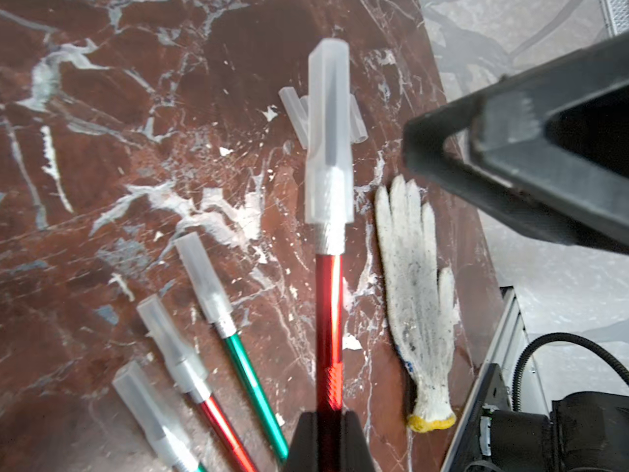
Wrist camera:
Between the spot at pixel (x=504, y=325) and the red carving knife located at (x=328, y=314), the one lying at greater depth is the spot at pixel (x=504, y=325).
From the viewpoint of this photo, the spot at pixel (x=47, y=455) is 4.4 in away.
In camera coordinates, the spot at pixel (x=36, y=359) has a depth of 4.6 in.
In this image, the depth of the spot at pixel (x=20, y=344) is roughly 4.5 in.
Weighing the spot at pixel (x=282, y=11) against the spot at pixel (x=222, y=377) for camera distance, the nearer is the spot at pixel (x=222, y=377).
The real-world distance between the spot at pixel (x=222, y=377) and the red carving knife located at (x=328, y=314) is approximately 4.0 in.
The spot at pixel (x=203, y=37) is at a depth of 7.7 in.
